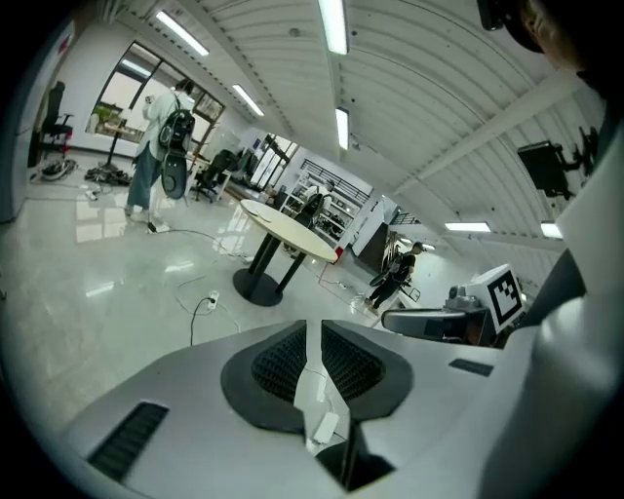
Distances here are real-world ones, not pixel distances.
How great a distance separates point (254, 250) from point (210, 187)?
1.82 metres

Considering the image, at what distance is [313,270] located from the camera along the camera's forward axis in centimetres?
287.4

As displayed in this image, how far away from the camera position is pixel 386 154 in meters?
2.67

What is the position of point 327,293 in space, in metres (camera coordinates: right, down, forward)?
(0.216, 0.725, 2.310)

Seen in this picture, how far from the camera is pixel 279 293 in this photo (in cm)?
158.6

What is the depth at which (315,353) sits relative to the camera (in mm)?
1138

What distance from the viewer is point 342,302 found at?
92.38 inches

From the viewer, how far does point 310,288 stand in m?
2.13

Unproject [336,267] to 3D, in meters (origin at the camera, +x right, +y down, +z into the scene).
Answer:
(0.648, 0.519, 4.064)

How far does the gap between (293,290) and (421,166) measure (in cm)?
318.9

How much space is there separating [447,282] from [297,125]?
22.541 ft

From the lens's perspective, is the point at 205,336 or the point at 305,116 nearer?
the point at 205,336

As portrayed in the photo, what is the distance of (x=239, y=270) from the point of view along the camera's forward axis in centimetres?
151.7

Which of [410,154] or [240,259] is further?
[410,154]

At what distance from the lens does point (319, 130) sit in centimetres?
326.2

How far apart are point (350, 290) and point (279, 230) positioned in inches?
98.96

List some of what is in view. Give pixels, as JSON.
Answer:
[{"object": "table", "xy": [292, 226]}]

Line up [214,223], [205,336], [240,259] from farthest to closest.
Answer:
[214,223]
[240,259]
[205,336]
